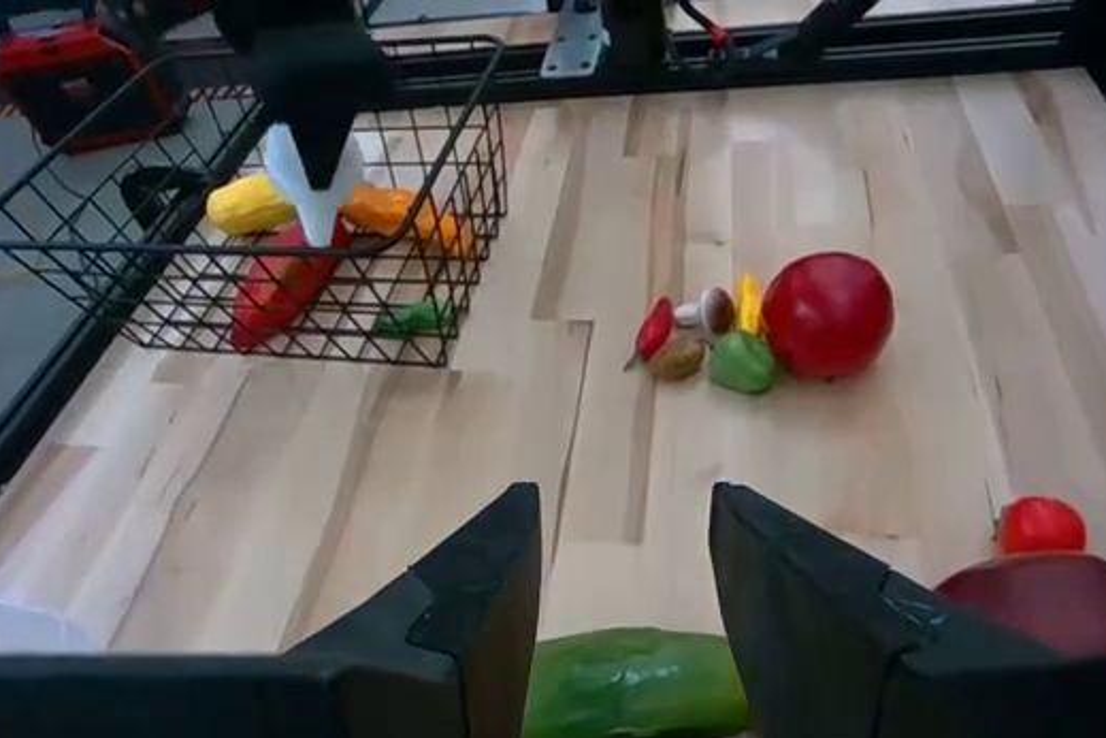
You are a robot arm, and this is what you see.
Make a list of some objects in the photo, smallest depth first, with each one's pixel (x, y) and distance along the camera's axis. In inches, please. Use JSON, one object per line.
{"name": "red tomato", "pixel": [1028, 525], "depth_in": 11.8}
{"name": "red tomato", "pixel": [827, 314], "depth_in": 14.2}
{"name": "green bell pepper", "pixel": [740, 361], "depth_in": 15.1}
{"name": "white mushroom", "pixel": [712, 314], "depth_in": 16.2}
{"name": "red chili pepper", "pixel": [657, 327], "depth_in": 16.4}
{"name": "yellow corn", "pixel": [749, 293], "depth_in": 16.8}
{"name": "red chili pepper", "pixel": [275, 291], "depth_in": 18.5}
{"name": "yellow corn", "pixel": [250, 203], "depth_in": 20.8}

